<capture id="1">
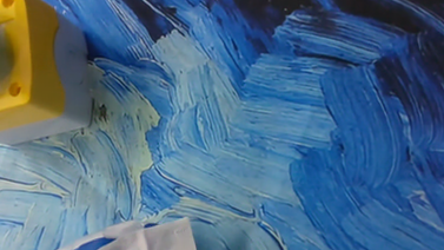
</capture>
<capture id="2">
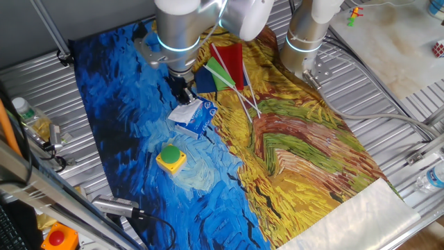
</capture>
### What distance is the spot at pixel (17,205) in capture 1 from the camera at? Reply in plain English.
The photo places the spot at pixel (17,205) in capture 1 at a depth of 33.7 cm.

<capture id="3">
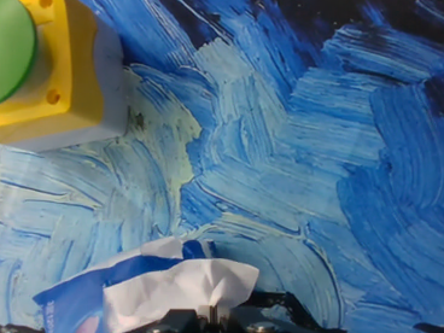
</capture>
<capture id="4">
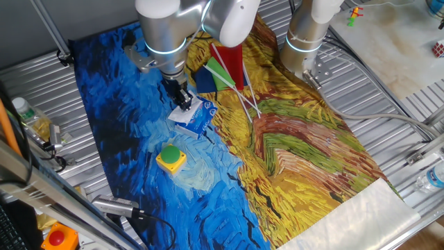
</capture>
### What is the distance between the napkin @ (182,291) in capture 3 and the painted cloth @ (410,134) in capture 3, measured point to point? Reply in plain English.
The napkin @ (182,291) in capture 3 and the painted cloth @ (410,134) in capture 3 sit about 14.1 cm from each other.

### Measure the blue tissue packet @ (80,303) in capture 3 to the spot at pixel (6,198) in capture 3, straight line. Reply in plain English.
The spot at pixel (6,198) in capture 3 lies at a distance from the blue tissue packet @ (80,303) in capture 3 of about 12.0 cm.

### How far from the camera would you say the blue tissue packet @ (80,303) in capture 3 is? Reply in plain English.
The distance from the camera to the blue tissue packet @ (80,303) in capture 3 is 26.0 cm.

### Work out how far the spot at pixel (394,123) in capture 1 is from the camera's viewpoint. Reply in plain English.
The estimated depth of the spot at pixel (394,123) in capture 1 from the camera is 27.8 cm.

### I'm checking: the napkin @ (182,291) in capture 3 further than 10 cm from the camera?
Yes

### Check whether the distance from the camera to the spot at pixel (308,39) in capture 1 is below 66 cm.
Yes

